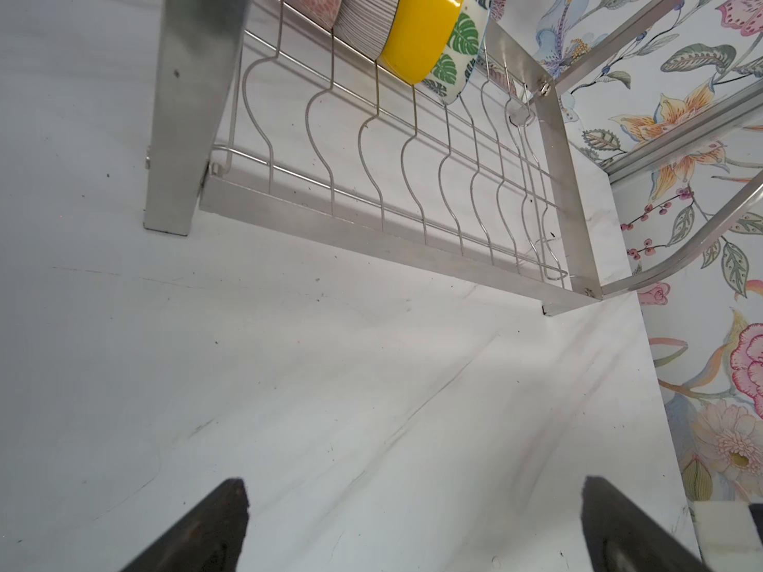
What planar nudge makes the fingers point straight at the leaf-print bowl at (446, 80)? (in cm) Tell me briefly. Approximately 2.4 centimeters right and 11.1 centimeters up.
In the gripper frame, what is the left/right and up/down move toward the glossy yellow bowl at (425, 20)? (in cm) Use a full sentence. Move 0.7 centimeters right and 14.3 centimeters up to align with the glossy yellow bowl at (425, 20).
